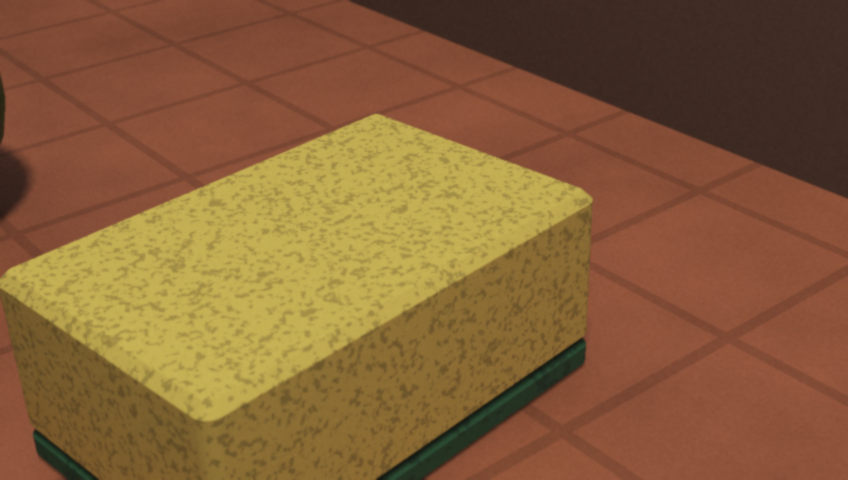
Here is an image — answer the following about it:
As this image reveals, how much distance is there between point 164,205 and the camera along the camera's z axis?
23.2cm

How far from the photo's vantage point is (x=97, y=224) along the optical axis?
0.312 m

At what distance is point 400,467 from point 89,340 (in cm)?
5.9

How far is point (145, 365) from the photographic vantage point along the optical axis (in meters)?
0.186

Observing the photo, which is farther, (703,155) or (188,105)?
(188,105)

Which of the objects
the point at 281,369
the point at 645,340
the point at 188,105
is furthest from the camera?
the point at 188,105

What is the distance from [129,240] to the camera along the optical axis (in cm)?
22.0

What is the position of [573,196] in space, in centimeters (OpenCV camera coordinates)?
(2.9, -0.8, 23.1)

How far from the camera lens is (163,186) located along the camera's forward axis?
33.0 cm

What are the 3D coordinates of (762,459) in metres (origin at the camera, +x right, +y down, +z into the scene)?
(0.063, 0.041, 0.224)

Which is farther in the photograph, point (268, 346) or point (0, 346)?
point (0, 346)

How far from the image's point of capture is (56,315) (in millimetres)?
200

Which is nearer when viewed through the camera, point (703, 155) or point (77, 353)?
point (77, 353)

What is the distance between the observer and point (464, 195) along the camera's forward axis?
0.762 feet

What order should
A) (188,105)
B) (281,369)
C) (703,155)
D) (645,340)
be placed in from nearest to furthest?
(281,369), (645,340), (703,155), (188,105)

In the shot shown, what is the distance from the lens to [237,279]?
0.679 ft

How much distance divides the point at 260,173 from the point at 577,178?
0.370ft

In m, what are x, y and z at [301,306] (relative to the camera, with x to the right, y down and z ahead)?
(-0.020, 0.011, 0.199)

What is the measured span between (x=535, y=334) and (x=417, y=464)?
35 millimetres

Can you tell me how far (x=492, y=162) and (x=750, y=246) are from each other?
0.083 meters

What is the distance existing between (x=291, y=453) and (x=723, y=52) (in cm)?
43.2

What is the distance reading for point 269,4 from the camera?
46.6cm

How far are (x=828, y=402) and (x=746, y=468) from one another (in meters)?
0.028
